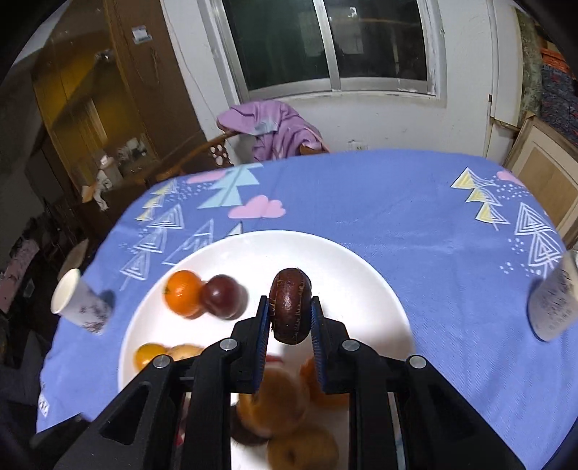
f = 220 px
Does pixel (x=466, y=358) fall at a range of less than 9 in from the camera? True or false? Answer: True
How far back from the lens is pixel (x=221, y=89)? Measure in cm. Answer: Roughly 96.1 cm from the viewpoint.
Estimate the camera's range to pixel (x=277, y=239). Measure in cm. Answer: About 22.4 cm.
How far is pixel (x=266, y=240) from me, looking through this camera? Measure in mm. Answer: 228 mm from the camera.
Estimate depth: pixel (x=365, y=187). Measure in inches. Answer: I'd estimate 11.8 in.
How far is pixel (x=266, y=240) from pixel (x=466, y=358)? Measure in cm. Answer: Estimated: 22.7 cm.
